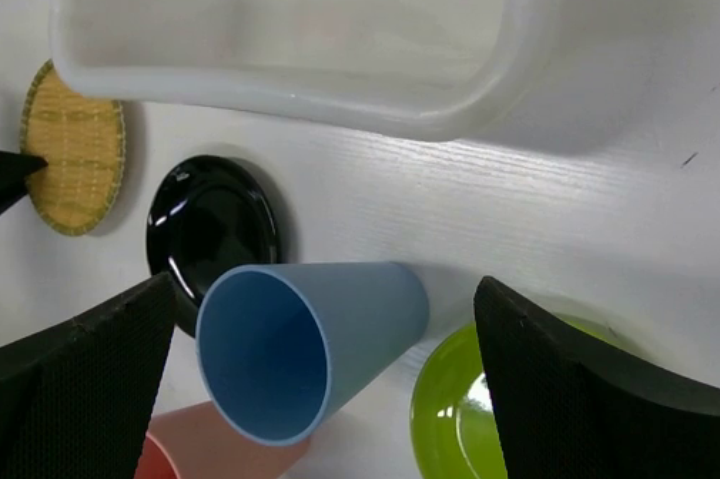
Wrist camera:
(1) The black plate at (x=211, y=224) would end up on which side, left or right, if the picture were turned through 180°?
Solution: right
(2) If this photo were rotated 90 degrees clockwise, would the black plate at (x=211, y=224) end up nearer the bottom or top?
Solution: top
